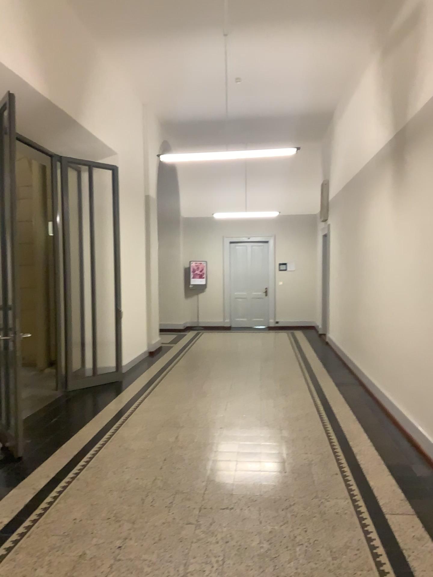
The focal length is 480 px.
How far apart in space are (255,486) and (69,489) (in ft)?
4.40

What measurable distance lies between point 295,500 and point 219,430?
4.79 feet

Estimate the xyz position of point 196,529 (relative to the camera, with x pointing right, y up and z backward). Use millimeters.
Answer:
(-119, -1517, -2951)

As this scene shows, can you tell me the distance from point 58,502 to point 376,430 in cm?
292

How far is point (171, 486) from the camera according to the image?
3504 mm

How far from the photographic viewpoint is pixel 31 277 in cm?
439

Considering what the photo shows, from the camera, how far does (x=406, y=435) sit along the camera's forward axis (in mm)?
4484

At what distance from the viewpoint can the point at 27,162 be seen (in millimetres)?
4430

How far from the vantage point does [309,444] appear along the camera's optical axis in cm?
430

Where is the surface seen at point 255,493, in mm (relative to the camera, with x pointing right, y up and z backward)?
(276, -1486, -3385)

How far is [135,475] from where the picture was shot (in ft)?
12.1

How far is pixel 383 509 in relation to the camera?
318cm

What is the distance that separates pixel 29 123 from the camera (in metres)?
4.57

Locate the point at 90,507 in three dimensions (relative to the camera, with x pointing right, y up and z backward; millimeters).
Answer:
(-842, -1512, -3236)

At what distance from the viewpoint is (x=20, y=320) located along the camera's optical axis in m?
4.28
